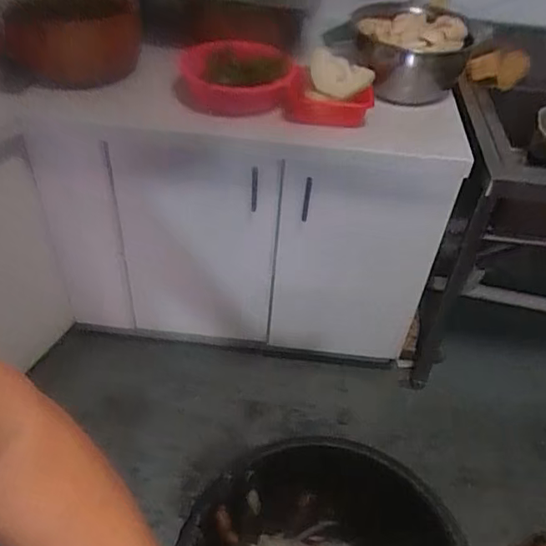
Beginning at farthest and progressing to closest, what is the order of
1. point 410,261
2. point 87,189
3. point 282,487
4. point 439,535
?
point 410,261
point 87,189
point 282,487
point 439,535

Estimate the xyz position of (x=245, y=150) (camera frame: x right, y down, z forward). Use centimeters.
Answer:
(-5.8, -25.3, 115.0)

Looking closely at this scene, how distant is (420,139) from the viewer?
1.185m

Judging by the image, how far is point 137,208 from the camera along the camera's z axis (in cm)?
134.5

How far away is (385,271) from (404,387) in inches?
18.92

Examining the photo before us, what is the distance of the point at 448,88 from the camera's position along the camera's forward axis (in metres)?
1.228

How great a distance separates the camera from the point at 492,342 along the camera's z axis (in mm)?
1877

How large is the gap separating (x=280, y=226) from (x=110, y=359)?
0.734 metres

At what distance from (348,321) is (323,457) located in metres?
0.665

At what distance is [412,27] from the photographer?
3.977 feet

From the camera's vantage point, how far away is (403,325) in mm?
1670

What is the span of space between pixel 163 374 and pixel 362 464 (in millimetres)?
856

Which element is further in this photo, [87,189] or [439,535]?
[87,189]

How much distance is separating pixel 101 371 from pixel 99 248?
41.8 centimetres

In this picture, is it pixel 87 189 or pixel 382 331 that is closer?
pixel 87 189

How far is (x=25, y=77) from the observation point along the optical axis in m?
1.154

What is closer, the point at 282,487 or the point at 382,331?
the point at 282,487

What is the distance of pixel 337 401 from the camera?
1.660 m

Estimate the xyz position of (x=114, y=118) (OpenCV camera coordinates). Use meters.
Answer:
(-0.339, -0.332, 1.194)

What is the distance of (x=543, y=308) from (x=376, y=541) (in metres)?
1.236

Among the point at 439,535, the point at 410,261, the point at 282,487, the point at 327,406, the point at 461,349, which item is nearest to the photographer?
the point at 439,535

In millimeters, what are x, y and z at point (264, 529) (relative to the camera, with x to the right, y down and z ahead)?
(-18, 523, 1133)

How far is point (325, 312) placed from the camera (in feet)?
5.409
